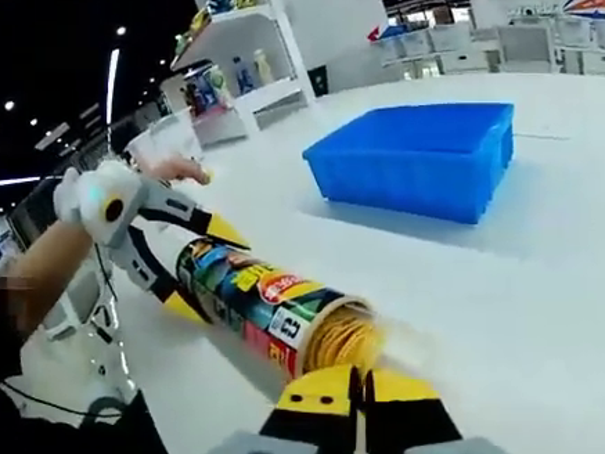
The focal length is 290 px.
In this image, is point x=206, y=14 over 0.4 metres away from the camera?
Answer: Yes
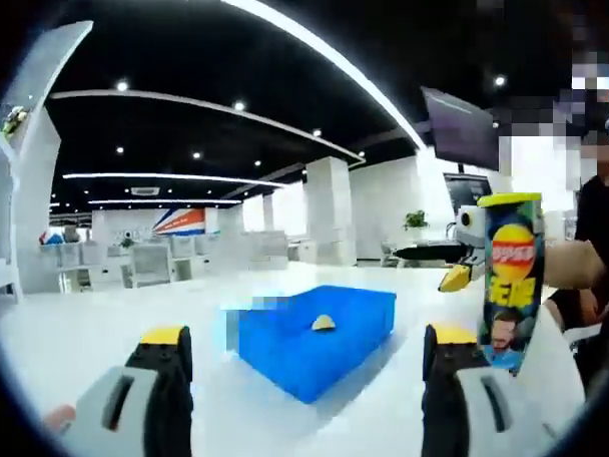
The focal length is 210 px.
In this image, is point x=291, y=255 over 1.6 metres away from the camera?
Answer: Yes
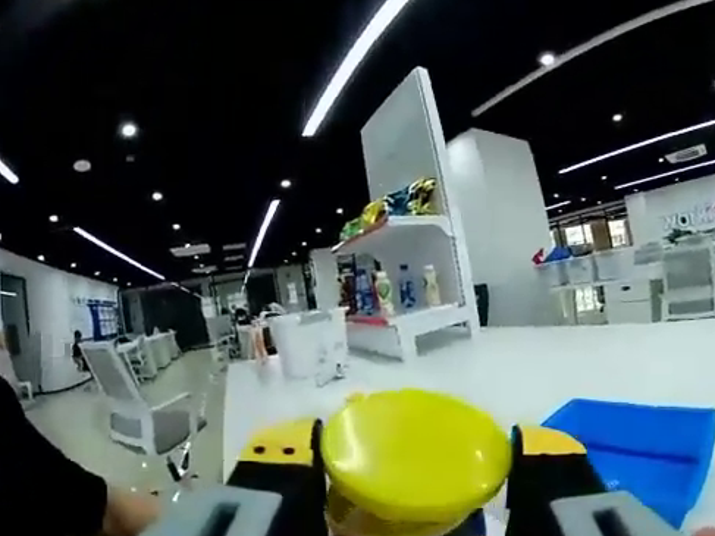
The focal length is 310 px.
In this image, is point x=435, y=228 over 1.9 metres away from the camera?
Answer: No
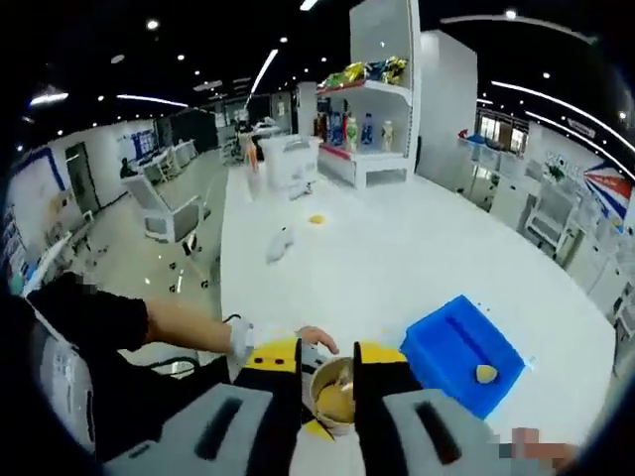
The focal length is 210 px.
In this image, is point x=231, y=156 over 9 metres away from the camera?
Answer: No
